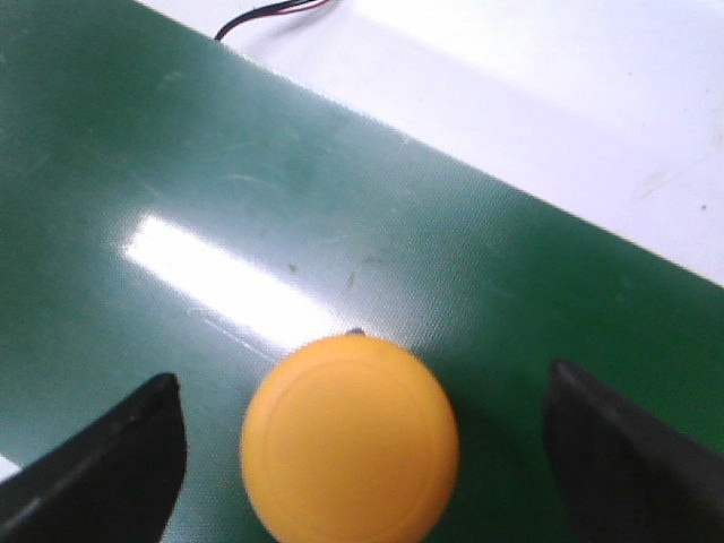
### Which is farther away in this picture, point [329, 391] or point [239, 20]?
point [239, 20]

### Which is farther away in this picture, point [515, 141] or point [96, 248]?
point [515, 141]

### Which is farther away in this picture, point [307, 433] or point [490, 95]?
point [490, 95]

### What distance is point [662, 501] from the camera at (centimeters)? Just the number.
7.5

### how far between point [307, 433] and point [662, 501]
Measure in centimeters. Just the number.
5.5

